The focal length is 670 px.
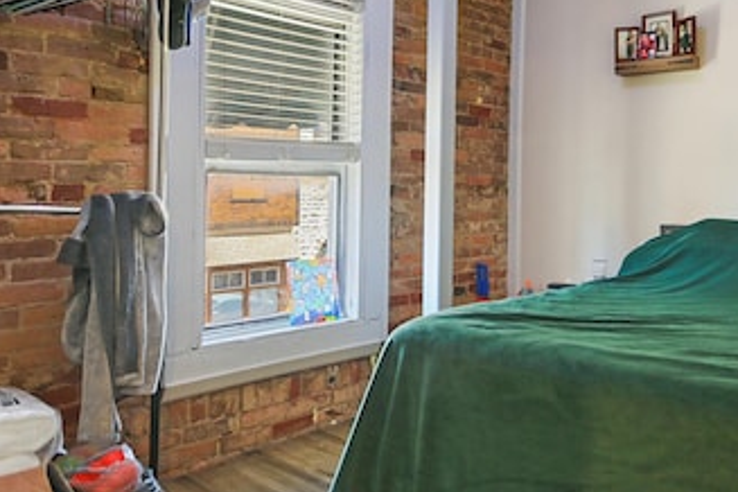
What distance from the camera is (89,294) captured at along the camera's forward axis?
2.28 meters

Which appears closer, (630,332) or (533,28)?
(630,332)

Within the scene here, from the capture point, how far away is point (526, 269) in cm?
408

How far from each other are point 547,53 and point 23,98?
2733 mm

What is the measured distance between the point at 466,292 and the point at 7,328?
90.1 inches

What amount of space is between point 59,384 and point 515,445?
66.1 inches

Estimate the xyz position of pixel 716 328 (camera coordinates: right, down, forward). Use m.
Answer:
(0.98, 0.23, 1.80)

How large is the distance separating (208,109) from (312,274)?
937mm

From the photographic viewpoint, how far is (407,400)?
1753mm

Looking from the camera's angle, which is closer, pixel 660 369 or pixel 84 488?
pixel 660 369

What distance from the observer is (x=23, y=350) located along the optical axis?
96.1 inches

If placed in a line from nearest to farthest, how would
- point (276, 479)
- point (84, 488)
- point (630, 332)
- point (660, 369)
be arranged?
point (660, 369), point (630, 332), point (84, 488), point (276, 479)

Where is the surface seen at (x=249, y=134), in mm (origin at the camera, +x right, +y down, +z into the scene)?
(-496, -489, 2965)

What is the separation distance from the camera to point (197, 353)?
2.83 metres

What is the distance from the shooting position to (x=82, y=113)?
2486mm

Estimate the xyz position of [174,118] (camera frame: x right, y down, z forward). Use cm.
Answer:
(-72, -50, 268)

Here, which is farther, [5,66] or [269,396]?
[269,396]

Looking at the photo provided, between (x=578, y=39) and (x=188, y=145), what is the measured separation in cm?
228

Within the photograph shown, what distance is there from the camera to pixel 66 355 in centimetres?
232

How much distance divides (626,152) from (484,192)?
0.86 metres

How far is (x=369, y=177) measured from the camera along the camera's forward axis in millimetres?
3331

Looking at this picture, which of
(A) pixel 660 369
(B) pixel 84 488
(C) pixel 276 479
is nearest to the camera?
(A) pixel 660 369

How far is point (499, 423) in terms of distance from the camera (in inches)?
61.3
